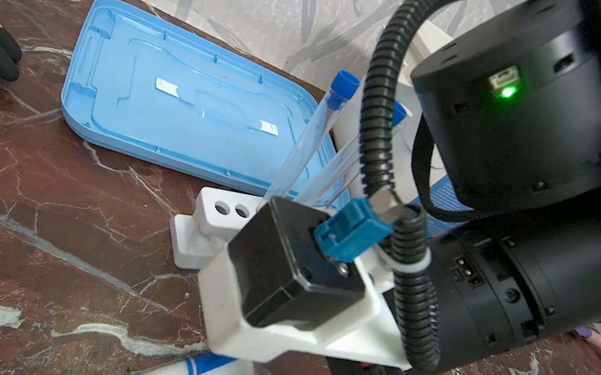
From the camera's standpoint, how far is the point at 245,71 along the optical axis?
21.05 inches

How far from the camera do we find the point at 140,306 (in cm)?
22.5

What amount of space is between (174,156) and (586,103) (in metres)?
0.295

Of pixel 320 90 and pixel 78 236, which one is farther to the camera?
pixel 320 90

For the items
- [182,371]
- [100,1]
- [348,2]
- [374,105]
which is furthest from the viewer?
[348,2]

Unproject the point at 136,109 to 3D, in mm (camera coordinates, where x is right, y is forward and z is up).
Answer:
(-170, 342, 76)

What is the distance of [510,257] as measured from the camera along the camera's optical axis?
6.32 inches

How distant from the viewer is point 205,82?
453mm

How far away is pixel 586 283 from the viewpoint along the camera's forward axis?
157 millimetres

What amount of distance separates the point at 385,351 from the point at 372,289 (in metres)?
0.041

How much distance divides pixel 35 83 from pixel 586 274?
1.308 feet

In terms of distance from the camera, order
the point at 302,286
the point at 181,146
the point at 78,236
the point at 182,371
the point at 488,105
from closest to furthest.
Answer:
the point at 302,286, the point at 488,105, the point at 182,371, the point at 78,236, the point at 181,146

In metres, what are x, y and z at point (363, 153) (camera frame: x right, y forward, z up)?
(0.018, 0.117, 0.009)

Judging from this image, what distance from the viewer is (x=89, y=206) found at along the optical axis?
9.78 inches

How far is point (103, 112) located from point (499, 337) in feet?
1.105

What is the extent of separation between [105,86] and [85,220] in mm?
159

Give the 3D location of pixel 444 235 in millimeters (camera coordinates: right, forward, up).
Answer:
(66, 182, -23)

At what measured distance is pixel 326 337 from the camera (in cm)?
11.4

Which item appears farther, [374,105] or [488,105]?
[488,105]

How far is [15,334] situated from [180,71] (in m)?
0.344

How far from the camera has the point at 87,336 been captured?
0.628 feet

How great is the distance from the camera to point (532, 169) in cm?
14.4

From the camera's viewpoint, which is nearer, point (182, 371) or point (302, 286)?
point (302, 286)
